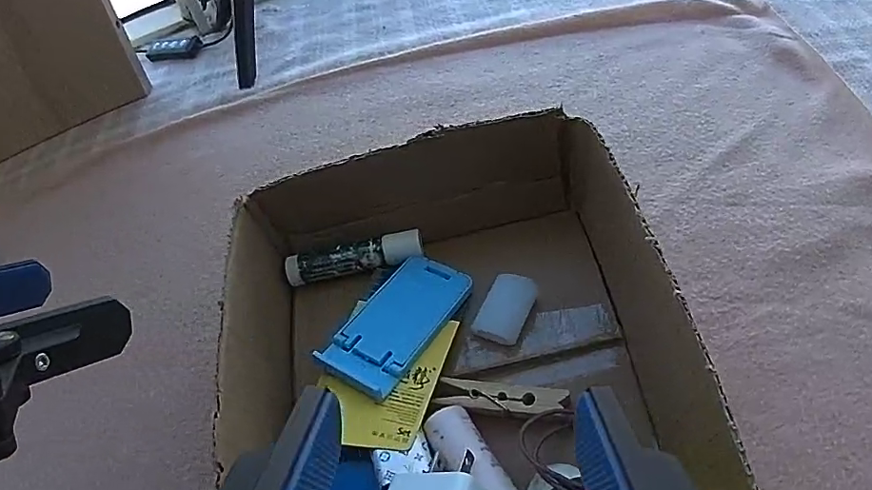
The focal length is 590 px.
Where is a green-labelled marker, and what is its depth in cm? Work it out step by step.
Position in the image: (348, 256)
Edges: (284, 274), (421, 244)
Apparent span = √((421 − 284)² + (274 − 244)²) = 140 px
True span ≈ 7.1 cm
Distance from the camera = focal length × true span ÷ apparent span = 590 × 7.1 ÷ 140 = 29.9 cm
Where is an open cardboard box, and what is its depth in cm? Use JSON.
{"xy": [653, 275], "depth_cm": 21.0}
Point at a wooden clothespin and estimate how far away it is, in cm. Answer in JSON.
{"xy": [510, 399], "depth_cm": 23.6}
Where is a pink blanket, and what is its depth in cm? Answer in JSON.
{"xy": [834, 256], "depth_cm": 25.7}
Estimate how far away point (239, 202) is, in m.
0.26
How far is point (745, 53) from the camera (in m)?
0.36
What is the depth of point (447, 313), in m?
0.26
